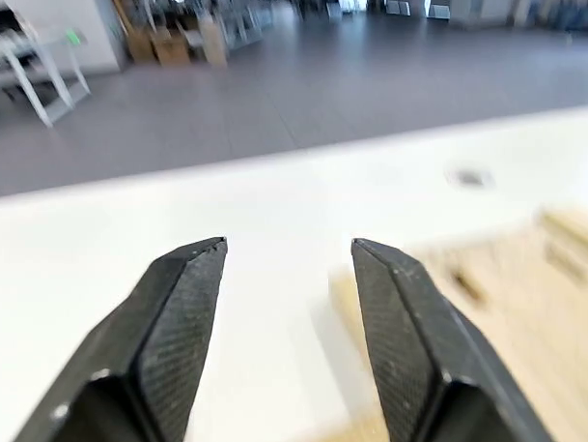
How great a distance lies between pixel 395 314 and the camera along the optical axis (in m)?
0.064

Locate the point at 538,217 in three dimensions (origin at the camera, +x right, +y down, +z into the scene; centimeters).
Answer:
(25.9, -0.4, 31.0)

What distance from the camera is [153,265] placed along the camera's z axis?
0.231 ft

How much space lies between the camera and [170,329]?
0.198 ft

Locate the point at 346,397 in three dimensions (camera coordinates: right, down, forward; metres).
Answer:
(0.035, 0.119, 0.192)

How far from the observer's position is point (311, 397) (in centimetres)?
19.4

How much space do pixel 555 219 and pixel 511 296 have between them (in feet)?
0.421

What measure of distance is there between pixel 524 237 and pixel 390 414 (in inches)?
10.71

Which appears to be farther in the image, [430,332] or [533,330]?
[533,330]

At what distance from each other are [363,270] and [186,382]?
0.179ft

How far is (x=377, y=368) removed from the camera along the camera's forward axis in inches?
2.91

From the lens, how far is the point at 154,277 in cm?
6.7

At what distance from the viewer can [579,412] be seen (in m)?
0.158

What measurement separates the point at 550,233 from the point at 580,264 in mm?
37

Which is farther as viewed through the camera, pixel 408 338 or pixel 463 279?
pixel 463 279

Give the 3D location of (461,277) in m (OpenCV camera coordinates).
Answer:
(0.135, 0.045, 0.234)

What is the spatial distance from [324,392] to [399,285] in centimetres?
16.6

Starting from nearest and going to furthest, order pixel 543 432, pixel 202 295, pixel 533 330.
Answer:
pixel 543 432, pixel 202 295, pixel 533 330

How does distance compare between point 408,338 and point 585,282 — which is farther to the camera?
point 585,282

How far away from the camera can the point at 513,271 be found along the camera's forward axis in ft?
0.772

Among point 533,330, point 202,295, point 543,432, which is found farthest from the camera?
point 533,330

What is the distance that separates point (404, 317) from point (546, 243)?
0.276m

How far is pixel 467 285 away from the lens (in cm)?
22.7
